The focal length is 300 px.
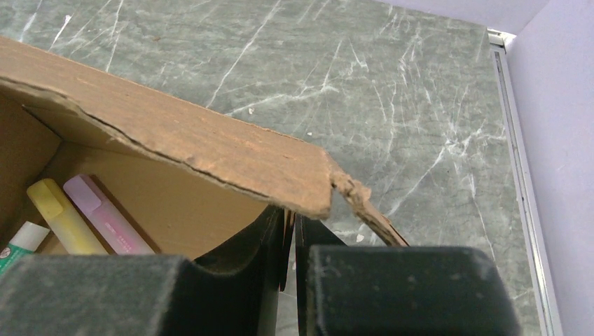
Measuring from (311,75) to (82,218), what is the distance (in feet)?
1.001

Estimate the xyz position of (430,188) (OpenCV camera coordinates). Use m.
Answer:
(0.151, 0.026, 0.359)

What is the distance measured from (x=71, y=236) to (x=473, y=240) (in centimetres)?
40.7

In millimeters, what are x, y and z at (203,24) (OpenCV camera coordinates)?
(-137, -196, 418)

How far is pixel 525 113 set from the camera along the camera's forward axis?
457mm

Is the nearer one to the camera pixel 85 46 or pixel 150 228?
pixel 150 228

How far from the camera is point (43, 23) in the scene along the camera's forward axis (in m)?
0.384

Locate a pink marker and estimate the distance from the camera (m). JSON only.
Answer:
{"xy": [105, 218], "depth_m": 0.283}

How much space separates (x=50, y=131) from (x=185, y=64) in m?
0.165

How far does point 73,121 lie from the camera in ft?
0.877

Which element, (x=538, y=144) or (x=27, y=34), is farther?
(x=538, y=144)

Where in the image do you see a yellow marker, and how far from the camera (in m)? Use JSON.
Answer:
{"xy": [61, 215], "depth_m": 0.278}

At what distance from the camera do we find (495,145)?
39.9 cm

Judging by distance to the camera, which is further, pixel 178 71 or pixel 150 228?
pixel 178 71

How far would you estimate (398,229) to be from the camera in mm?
332

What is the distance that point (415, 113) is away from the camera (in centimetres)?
40.3

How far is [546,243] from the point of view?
0.376 metres

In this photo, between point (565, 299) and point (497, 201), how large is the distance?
12.7 centimetres

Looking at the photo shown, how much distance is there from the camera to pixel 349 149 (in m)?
0.366
